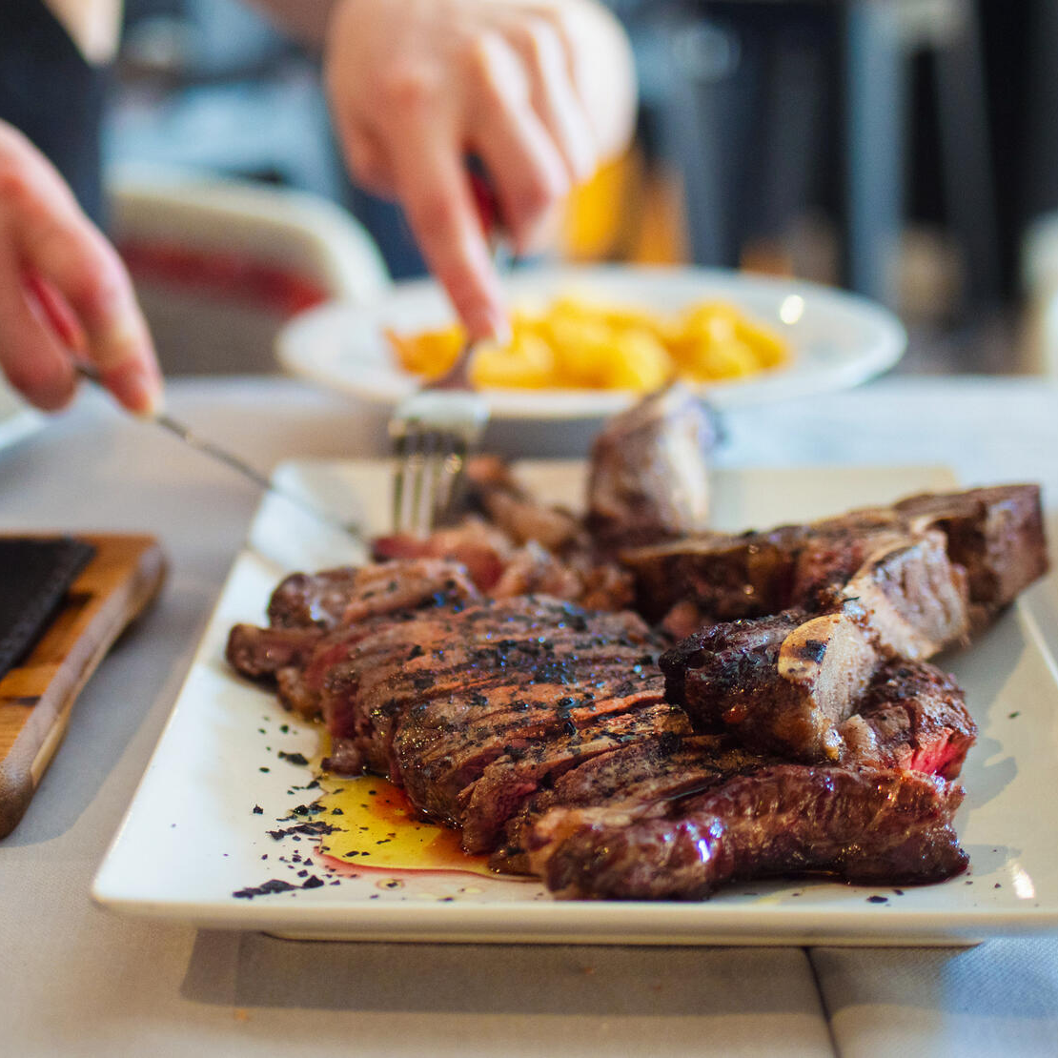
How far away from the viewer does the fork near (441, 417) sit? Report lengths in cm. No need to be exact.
63 cm.
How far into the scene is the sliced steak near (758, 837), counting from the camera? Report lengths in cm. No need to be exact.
44 cm.
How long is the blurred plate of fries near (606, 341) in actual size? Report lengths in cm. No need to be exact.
27 cm.
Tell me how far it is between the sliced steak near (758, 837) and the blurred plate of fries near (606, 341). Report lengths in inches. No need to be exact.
13 in.
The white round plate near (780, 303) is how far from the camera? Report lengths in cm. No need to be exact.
79 cm.
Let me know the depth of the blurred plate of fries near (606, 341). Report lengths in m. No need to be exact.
0.72 m.
